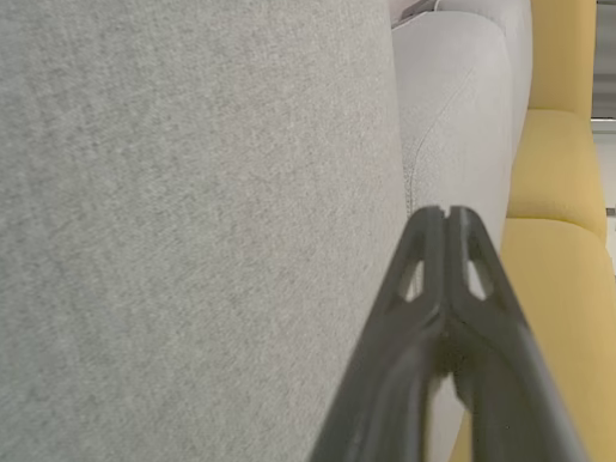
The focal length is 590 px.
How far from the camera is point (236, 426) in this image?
0.212 metres

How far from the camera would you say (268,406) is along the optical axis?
0.230 m

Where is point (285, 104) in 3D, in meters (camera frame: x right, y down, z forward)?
(-0.008, -0.048, 0.226)

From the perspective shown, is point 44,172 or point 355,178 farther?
point 355,178

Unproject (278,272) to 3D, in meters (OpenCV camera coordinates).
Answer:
(-0.010, 0.015, 0.229)

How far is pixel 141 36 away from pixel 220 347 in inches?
3.84

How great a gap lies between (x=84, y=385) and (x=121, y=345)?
13mm

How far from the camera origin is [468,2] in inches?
65.02

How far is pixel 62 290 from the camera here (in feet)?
0.481

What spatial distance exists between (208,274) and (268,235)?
36mm

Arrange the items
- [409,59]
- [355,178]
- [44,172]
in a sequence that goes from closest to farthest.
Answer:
[44,172] → [355,178] → [409,59]

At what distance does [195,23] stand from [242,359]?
0.362 ft

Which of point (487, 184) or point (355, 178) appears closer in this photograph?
point (355, 178)

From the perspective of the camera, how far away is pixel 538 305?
129.4cm

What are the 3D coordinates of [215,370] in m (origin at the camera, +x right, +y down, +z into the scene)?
(-0.028, 0.043, 0.199)

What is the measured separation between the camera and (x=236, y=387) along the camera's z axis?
0.689ft

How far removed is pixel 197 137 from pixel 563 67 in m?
2.773

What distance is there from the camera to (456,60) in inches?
39.67

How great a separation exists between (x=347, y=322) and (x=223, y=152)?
13.3 centimetres

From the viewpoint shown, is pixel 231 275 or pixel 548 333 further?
pixel 548 333

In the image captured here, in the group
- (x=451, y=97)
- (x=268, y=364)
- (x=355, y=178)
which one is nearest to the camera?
(x=268, y=364)

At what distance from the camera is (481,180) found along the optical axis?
92.4 centimetres

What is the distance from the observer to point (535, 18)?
254.2 centimetres
